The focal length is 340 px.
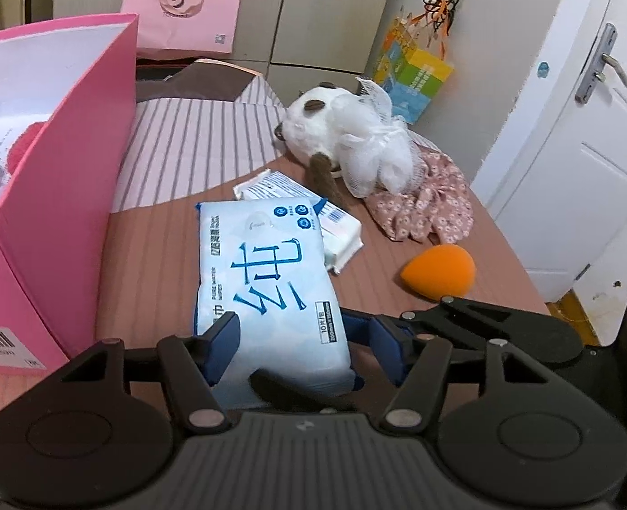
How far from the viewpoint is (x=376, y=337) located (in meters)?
0.139

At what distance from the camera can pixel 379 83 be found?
32.12 inches

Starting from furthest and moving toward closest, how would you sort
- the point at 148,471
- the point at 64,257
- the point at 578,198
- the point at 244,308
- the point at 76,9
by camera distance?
1. the point at 578,198
2. the point at 76,9
3. the point at 244,308
4. the point at 64,257
5. the point at 148,471

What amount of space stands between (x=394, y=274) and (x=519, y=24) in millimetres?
653

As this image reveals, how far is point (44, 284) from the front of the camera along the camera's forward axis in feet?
0.295

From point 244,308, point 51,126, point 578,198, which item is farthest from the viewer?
point 578,198

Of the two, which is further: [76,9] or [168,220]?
[76,9]

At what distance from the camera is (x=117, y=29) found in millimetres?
221

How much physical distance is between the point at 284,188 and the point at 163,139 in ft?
0.482

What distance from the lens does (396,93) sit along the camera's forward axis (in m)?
0.732

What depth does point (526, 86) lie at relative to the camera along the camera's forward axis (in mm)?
504

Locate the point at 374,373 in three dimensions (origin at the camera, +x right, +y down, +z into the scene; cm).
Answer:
(3.5, 6.8, 18.2)

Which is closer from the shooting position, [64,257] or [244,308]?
[64,257]

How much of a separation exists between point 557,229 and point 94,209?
3.798ft

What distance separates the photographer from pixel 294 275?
159 millimetres

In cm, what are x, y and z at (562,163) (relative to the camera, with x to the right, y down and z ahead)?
(64.2, -22.6, 66.4)

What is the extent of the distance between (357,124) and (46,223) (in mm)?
221

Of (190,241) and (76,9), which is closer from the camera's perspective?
(190,241)

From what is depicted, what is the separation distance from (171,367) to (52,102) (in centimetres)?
34.4

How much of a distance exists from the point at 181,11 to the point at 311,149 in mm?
722

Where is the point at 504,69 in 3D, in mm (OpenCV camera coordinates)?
(405, -382, 542)

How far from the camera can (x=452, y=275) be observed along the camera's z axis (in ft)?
0.696

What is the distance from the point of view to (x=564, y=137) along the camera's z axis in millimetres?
604
